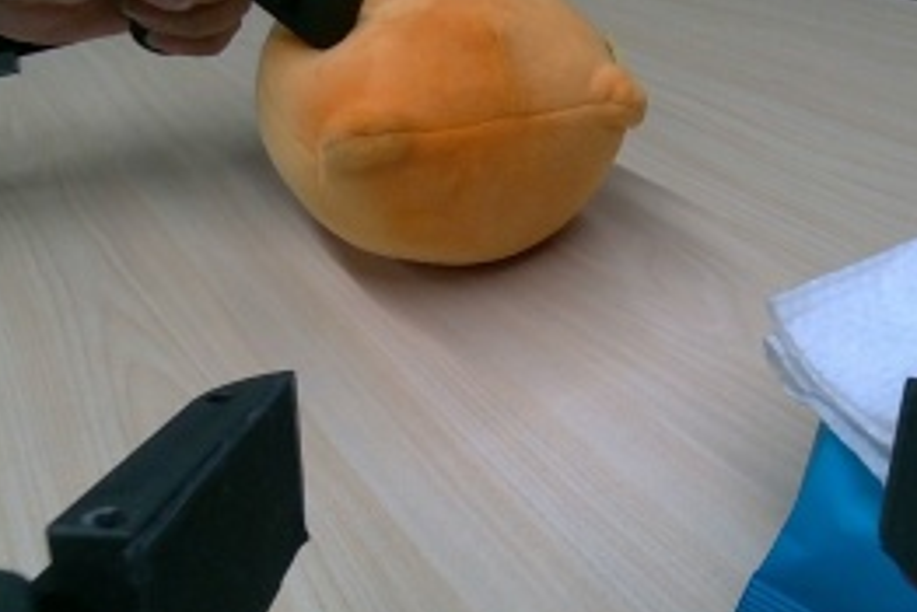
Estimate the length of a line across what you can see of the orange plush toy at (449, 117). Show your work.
Real span ≈ 9.8 cm
Edges: (353, 31), (567, 223)
Span in the image = √((567 − 353)² + (223 − 31)²) = 288 px
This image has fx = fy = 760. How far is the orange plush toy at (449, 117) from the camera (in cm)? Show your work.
Depth = focal length × real span ÷ span in the image = 760 × 9.8 ÷ 288 = 25.9 cm
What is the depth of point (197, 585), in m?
0.070
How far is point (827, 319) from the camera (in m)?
0.144
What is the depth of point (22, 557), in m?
0.200
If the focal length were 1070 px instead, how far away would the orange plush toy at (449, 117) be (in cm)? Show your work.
Depth = focal length × real span ÷ span in the image = 1070 × 9.8 ÷ 288 = 36.4 cm
